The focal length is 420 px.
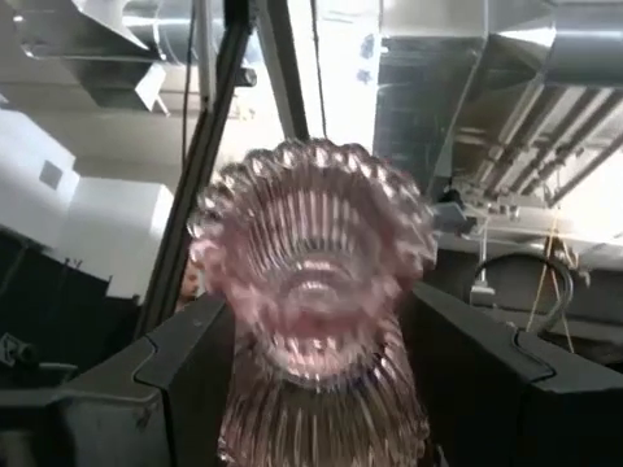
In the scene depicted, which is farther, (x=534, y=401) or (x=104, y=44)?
(x=104, y=44)

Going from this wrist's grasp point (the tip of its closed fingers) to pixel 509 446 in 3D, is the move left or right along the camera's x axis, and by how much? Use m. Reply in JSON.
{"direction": "right", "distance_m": 0.027}

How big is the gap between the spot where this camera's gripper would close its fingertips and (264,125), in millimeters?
2553

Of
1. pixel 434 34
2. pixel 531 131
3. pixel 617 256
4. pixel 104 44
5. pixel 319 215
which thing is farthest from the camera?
pixel 617 256

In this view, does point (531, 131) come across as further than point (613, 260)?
No

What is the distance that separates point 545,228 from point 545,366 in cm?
371.3

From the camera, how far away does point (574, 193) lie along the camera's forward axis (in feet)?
9.499

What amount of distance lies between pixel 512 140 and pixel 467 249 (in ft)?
5.334

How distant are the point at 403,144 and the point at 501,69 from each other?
66.8cm

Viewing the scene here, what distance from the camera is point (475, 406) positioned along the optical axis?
2.98 inches

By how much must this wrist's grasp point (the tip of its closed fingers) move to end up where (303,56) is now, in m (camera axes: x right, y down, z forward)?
(-0.034, -0.616, 1.317)

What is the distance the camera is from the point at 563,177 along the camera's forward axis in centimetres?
273.2

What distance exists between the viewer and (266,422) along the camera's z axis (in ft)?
0.345

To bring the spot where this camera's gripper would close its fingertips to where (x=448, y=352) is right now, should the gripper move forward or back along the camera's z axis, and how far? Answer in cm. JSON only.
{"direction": "back", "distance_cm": 2.6}

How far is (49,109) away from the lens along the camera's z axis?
2901mm

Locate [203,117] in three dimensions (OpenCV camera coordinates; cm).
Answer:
(-15.5, -16.6, 59.5)

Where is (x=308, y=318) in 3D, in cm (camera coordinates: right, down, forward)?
(-0.1, 2.0, 10.2)

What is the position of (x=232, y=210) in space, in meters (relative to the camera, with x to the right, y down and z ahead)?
(-0.020, -0.006, 0.104)

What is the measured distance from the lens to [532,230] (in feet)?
11.131

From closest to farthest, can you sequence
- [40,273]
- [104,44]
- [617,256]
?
[104,44] < [40,273] < [617,256]

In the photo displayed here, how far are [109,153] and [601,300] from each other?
434.5cm

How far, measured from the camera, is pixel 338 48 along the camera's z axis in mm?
1753

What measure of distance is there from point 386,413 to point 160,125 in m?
3.088

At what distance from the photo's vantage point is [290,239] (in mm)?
108

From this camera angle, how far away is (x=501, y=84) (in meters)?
1.771

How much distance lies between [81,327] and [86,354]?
0.639 ft

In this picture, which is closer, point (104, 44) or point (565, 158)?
point (104, 44)
